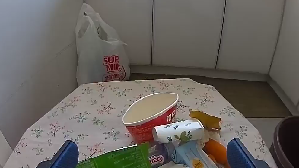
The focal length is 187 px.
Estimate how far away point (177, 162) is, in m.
0.316
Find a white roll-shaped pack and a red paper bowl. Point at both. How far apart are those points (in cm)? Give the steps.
White roll-shaped pack: at (179, 134), depth: about 31.5 cm
Red paper bowl: at (151, 119), depth: about 34.9 cm
Difference in the image plane: about 5.2 cm
Depth difference = 34.9 - 31.5 = 3.4 cm
Total distance = sqrt(difference in the image plane^2 + depth difference^2) = sqrt(5.2^2 + 3.4^2) = 6.2 cm
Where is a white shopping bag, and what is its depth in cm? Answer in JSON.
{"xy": [98, 51], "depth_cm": 89.7}
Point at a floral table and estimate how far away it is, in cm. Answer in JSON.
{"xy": [83, 120], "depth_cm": 46.1}
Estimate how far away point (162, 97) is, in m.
0.420
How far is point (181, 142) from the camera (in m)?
0.321
